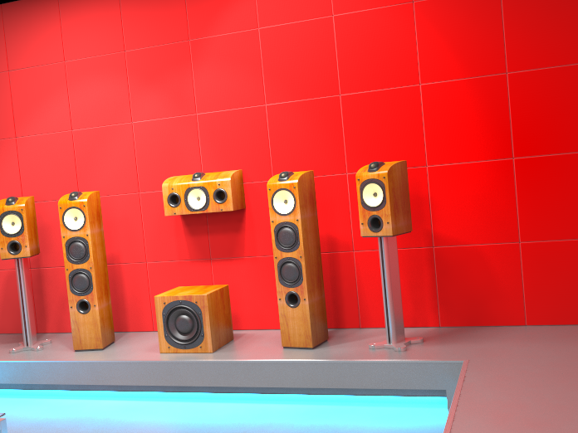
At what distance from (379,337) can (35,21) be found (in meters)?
3.33

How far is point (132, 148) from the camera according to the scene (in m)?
5.16

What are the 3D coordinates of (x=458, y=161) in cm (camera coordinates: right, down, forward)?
(102, -33, 451)

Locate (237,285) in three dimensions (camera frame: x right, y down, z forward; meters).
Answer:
(-0.35, 0.47, 5.00)

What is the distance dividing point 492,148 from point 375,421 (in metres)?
1.78

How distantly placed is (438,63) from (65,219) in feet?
8.37

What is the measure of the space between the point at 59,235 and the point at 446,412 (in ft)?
10.2

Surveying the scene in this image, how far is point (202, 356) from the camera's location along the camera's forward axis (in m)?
4.37

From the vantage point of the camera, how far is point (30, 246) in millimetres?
4899

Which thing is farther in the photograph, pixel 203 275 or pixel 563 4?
pixel 203 275

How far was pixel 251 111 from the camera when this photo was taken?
16.0 ft

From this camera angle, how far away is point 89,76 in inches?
205

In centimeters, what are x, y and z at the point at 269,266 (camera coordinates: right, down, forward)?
(-13, 34, 492)

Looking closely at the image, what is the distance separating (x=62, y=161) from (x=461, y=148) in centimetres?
283

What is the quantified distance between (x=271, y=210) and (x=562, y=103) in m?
1.78

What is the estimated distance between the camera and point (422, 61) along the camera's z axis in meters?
4.52

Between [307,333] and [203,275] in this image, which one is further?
[203,275]

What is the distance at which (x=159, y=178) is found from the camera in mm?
5116

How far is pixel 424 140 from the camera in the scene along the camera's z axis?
4.56m

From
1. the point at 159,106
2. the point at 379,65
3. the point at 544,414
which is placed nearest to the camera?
the point at 544,414

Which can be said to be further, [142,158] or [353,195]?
[142,158]

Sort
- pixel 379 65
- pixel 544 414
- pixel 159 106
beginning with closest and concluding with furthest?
pixel 544 414 → pixel 379 65 → pixel 159 106

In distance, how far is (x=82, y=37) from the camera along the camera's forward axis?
5203 millimetres
